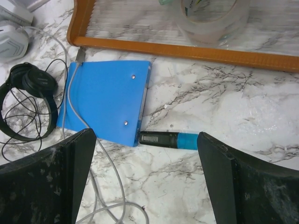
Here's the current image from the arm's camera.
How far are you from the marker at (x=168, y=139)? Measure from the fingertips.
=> Distance from the claw tips to the marker at (x=168, y=139) is estimated at 16.6 centimeters.
